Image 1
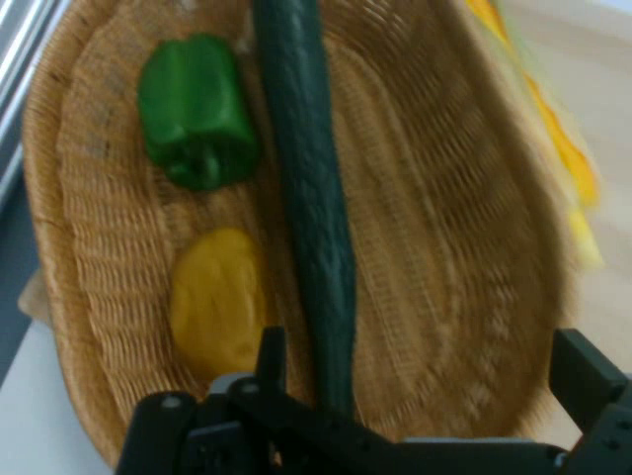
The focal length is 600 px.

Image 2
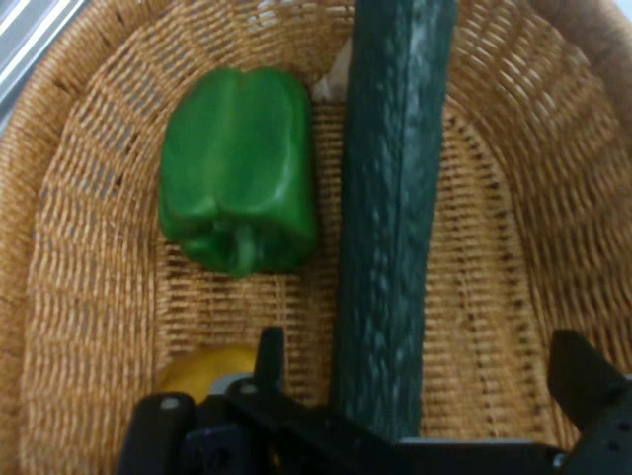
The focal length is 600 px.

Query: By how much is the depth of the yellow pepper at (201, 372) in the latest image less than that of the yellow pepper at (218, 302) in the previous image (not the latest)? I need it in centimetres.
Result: 8.6
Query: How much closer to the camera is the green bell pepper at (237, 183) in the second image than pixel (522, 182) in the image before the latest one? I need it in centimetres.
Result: 8.0
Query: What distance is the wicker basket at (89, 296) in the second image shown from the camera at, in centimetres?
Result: 26.8
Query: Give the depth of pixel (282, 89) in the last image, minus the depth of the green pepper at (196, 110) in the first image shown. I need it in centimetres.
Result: -8.8
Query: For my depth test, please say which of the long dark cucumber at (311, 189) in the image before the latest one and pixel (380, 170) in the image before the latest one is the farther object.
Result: pixel (380, 170) in the image before the latest one
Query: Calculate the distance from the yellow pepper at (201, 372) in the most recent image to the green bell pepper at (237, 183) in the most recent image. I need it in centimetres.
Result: 7.4
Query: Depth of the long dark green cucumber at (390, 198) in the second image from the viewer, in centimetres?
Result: 21.4
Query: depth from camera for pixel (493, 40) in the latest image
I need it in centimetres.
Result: 27.4
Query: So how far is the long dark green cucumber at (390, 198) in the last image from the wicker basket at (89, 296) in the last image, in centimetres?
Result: 14.5
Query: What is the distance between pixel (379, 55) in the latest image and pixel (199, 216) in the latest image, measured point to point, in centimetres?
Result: 9.0
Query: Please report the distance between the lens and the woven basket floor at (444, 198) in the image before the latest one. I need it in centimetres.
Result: 36.0
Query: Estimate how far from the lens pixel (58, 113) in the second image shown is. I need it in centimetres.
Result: 26.1
